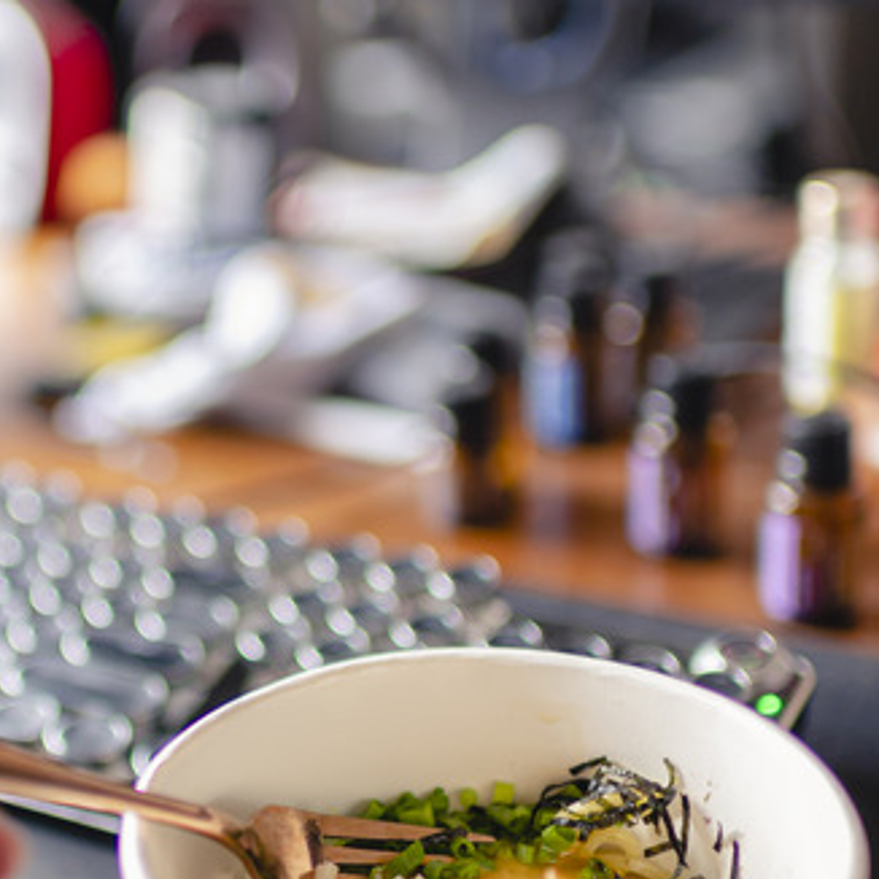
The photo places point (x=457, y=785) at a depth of 607 millimetres.
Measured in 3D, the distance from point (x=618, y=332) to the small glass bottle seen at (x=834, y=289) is 82 millimetres.
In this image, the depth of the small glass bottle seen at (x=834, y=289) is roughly 949 millimetres.
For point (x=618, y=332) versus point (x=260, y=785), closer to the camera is point (x=260, y=785).
